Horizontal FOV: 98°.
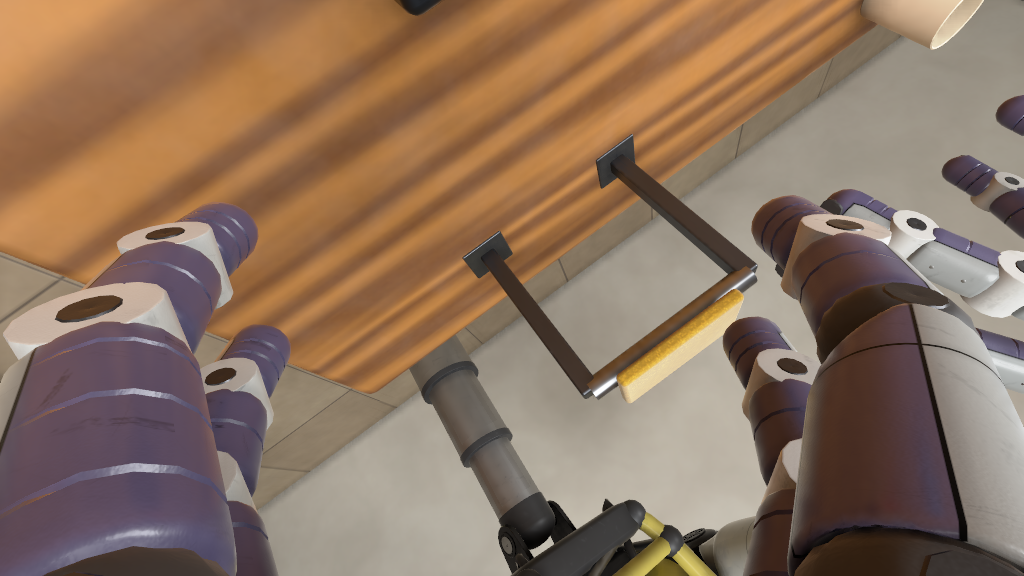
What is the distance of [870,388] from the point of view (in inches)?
3.03

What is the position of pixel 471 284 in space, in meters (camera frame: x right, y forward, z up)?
(-0.045, 0.496, 0.004)

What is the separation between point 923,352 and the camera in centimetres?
8.1

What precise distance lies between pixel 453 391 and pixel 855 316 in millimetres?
985

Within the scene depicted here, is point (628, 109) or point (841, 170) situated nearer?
point (628, 109)

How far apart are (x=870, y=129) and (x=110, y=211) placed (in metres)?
2.892

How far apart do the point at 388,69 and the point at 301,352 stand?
0.904ft

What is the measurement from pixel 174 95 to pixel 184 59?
0.066 feet

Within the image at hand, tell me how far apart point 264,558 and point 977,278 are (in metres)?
0.363

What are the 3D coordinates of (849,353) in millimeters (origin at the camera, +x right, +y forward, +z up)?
(68, 90, -13)

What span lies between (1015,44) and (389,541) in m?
3.824

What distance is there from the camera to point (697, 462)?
1.804 metres

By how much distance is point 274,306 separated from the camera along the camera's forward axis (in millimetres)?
368

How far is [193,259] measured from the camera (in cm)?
13.6

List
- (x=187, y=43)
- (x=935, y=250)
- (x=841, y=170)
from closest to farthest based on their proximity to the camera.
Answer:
(x=187, y=43) < (x=935, y=250) < (x=841, y=170)

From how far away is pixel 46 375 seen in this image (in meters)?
0.078

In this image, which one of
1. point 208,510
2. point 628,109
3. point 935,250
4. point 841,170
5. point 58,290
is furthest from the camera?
point 841,170

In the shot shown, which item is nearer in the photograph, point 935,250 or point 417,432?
point 935,250

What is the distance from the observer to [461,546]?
1924 millimetres

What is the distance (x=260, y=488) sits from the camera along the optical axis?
2.139 m

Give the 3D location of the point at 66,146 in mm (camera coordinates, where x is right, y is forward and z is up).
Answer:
(-224, 224, 71)

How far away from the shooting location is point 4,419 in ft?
0.233

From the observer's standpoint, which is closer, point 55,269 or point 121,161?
point 121,161
